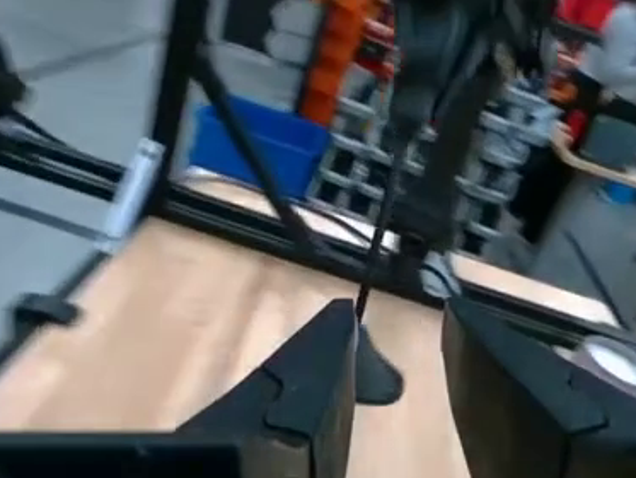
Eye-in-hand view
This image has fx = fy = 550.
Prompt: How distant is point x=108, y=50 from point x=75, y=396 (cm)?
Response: Approximately 435.7 centimeters.

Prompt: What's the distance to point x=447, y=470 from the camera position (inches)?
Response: Approximately 21.2 inches.

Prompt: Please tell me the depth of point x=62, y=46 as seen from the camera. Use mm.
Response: Close to 3872 millimeters.

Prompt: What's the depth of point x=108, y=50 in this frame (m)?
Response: 4.296 meters or so.

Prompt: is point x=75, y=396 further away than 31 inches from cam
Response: No

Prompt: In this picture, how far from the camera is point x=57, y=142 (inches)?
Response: About 33.1 inches from the camera.

